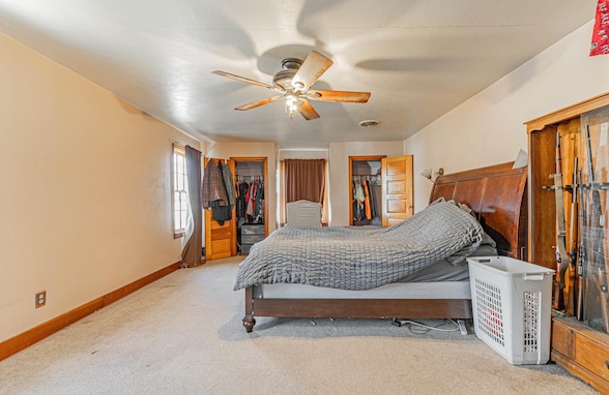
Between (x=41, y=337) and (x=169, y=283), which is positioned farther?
(x=169, y=283)

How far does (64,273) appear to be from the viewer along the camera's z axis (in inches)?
90.9

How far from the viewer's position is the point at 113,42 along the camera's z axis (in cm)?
197

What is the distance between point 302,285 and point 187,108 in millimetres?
2540

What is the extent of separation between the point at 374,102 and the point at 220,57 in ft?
5.88

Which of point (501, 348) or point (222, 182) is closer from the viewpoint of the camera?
point (501, 348)

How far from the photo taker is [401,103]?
10.6ft

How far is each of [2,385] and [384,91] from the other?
11.6 feet

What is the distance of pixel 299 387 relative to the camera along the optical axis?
145 centimetres

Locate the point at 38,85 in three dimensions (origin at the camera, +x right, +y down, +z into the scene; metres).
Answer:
(-1.99, -0.84, 2.15)

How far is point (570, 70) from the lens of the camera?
1840mm

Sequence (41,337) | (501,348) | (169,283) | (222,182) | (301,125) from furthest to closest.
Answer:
1. (222,182)
2. (301,125)
3. (169,283)
4. (41,337)
5. (501,348)

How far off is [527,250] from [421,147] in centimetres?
277

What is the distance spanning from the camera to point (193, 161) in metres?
4.60

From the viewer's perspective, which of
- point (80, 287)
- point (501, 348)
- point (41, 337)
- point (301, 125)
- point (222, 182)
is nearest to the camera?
point (501, 348)

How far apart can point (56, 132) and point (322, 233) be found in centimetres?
255

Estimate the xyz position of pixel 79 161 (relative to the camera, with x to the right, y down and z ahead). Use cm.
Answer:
(-198, -31, 249)

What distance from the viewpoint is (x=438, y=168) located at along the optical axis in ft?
12.4

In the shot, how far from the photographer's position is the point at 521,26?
5.78 ft

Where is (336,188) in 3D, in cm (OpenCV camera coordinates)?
(62, -17, 536)

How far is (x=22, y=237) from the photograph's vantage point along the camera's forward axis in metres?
1.99

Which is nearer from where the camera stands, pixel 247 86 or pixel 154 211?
pixel 247 86

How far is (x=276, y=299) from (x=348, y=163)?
147 inches
